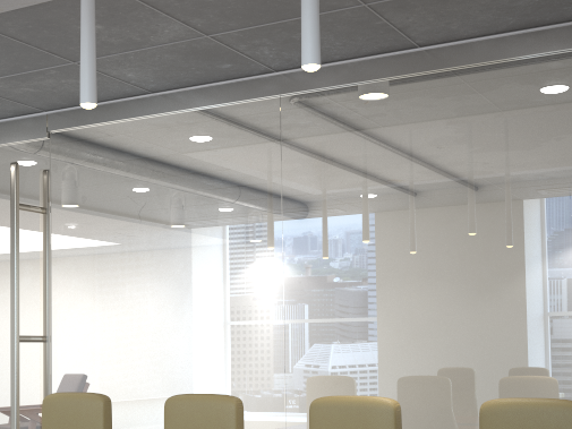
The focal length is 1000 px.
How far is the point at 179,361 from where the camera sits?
23.1ft

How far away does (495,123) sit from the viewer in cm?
626

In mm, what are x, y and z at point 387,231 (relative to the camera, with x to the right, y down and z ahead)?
(643, 112, 6479)

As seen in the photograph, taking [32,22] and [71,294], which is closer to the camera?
[32,22]

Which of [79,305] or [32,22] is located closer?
[32,22]

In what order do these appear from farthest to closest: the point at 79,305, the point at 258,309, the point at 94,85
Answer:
the point at 79,305 > the point at 258,309 > the point at 94,85

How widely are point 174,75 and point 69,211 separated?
147cm

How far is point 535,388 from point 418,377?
705mm

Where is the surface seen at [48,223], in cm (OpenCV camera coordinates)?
(-185, 7, 771)

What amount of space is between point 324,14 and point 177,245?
7.08ft

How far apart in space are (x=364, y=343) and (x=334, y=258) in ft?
1.94

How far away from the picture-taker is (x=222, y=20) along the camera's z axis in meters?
5.83

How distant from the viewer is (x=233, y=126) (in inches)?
278

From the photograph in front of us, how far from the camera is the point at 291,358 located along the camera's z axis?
21.9 ft

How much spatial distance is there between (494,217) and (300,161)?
1.36 m

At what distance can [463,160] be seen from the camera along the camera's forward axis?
6322 millimetres

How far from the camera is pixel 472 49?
20.8 ft

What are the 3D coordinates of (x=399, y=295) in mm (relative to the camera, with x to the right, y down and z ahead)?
(710, 517, 6397)

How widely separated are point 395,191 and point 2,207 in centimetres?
329

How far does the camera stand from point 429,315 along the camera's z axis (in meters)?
6.30

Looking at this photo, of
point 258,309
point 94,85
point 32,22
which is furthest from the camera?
point 258,309

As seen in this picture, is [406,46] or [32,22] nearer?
[32,22]

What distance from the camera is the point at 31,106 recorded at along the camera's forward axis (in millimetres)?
7615
